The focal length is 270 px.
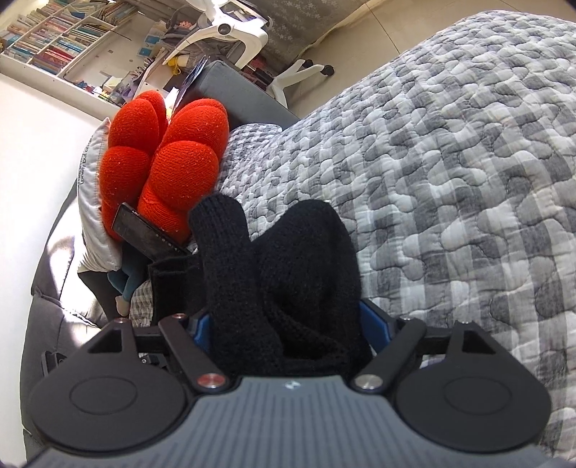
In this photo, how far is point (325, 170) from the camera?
0.814ft

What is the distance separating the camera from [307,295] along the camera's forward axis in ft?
0.370

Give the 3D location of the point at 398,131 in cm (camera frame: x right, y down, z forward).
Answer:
(8.7, -8.7, 19.3)

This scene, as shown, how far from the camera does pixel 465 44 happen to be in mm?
160

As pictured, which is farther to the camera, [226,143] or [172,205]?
[226,143]

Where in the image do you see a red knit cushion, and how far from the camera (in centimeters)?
(169, 162), 41.6 centimeters

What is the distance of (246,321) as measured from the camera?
0.098 m

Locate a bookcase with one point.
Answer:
[61, 39]

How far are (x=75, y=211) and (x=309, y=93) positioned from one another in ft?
3.924

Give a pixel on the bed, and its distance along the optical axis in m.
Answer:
(449,162), 0.149 m

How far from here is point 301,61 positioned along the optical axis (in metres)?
1.354

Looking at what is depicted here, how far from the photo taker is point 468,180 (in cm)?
13.6

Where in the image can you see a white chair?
(244,32)

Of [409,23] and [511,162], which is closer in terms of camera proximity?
[511,162]

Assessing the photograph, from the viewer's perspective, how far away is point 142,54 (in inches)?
52.85

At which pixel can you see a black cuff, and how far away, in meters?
[169, 284], 0.204 meters

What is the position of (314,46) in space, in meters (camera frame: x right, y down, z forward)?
(0.160, -1.332, 1.495)

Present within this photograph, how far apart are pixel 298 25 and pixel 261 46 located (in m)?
0.771

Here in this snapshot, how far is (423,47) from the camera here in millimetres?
205

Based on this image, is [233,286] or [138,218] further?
[138,218]

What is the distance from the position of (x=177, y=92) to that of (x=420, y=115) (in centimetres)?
79.1

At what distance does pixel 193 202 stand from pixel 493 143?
42.9 cm
